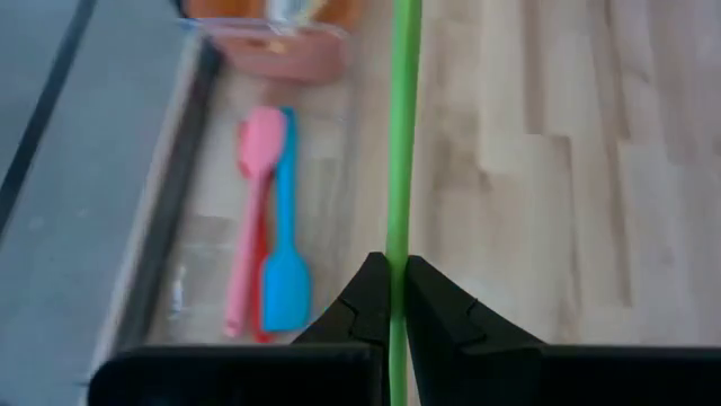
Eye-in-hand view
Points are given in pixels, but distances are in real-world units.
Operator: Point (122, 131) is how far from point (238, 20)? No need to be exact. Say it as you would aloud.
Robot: Seventeen centimetres.
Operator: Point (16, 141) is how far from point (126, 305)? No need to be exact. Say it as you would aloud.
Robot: Twenty-two centimetres.
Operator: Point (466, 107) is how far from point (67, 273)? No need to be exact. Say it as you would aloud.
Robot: Forty-one centimetres.
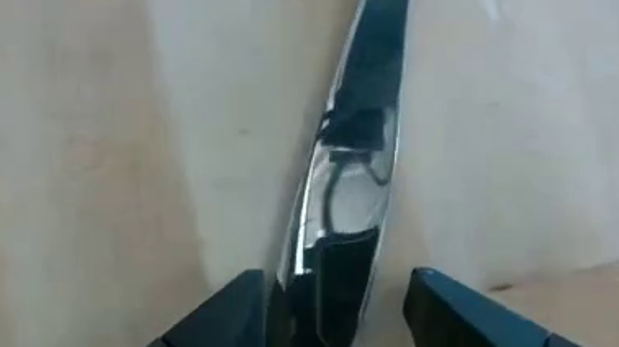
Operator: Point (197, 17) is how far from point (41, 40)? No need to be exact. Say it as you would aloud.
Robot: Three centimetres.
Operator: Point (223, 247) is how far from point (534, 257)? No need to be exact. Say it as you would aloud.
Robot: Six centimetres.
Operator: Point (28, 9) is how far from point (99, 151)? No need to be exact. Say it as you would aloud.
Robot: Four centimetres.
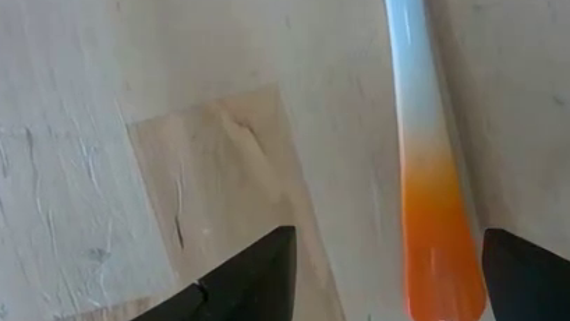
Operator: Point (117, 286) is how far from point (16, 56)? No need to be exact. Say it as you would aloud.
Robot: Seven centimetres.
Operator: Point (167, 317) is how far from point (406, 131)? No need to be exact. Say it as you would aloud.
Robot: Eight centimetres.
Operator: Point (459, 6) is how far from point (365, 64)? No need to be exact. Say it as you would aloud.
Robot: Three centimetres.
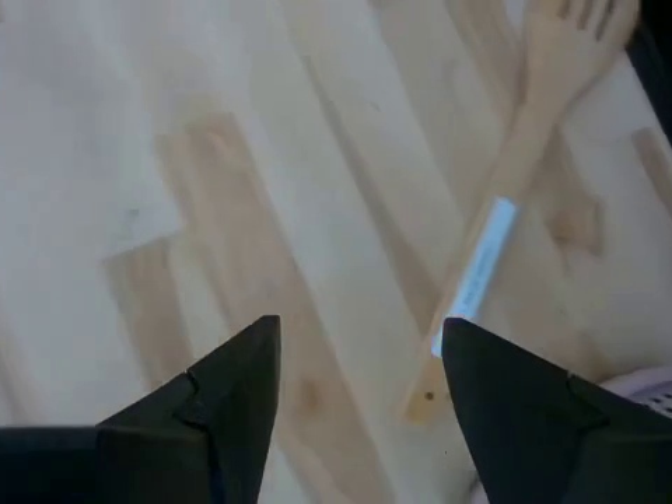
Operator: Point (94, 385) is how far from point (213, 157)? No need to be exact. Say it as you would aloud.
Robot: Twelve centimetres.
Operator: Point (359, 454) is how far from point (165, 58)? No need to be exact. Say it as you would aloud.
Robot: Twenty-two centimetres.
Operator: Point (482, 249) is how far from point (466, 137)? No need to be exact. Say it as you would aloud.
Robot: Six centimetres.
